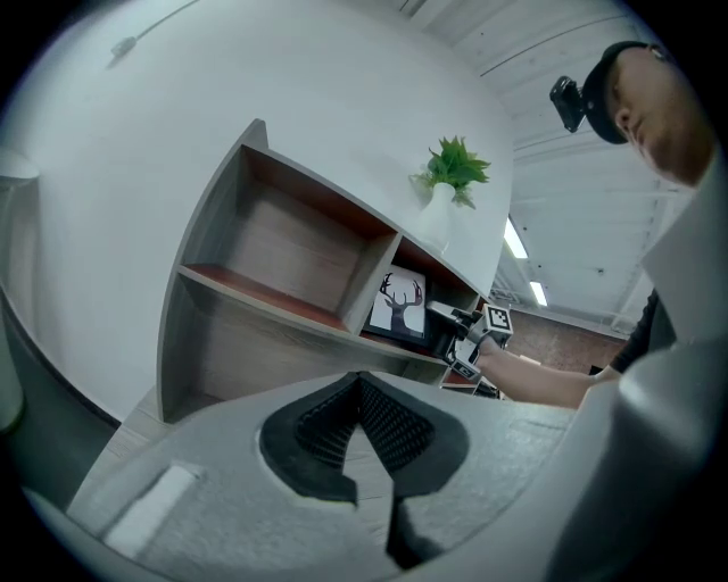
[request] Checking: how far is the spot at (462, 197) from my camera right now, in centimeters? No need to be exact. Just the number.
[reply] 42
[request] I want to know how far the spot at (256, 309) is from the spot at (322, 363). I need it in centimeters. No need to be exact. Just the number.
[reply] 21
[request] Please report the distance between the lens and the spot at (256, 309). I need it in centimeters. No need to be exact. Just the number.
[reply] 34
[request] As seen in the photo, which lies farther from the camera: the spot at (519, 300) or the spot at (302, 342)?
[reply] spot at (519, 300)
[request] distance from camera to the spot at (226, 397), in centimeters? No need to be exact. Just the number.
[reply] 33
